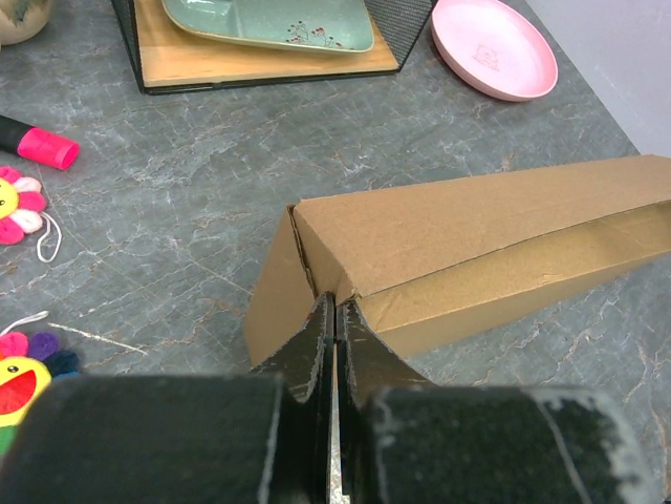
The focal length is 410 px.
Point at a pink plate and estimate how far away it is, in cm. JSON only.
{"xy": [495, 49], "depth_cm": 58.8}
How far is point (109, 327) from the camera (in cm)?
29.1
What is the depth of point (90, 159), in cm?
33.7
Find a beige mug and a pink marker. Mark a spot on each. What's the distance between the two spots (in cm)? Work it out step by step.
Beige mug: pixel (24, 18), depth ≈ 33.2 cm
Pink marker: pixel (24, 141), depth ≈ 31.0 cm
Offset in the image plane ≈ 10.7 cm
Depth offset = 33.2 − 31.0 = 2.2 cm
Distance = √(offset in the image plane² + depth offset²) = √(10.7² + 2.2²) = 10.9 cm
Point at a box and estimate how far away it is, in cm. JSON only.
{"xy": [441, 261], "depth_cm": 15.0}
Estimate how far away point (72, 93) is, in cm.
35.6
